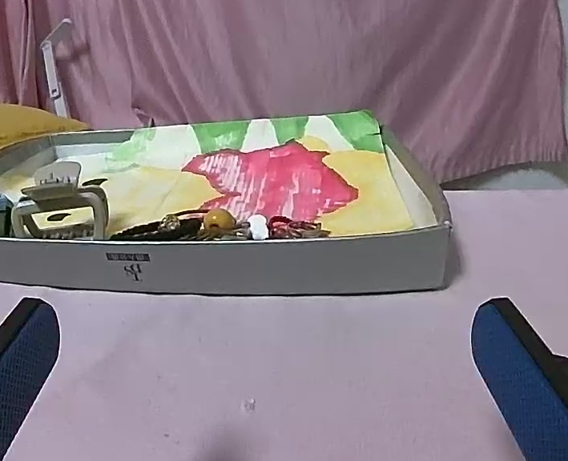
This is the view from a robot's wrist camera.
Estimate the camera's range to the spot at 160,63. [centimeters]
Around 136.8 centimeters.
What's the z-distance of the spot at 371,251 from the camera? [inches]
Maybe 9.3 inches.
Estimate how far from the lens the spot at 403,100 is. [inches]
Roughly 51.7 inches from the viewpoint.
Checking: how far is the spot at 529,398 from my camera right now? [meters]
Estimated at 0.085 meters.
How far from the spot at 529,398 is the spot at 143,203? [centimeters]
approx 33.0 centimeters
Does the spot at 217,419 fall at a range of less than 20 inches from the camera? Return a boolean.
True
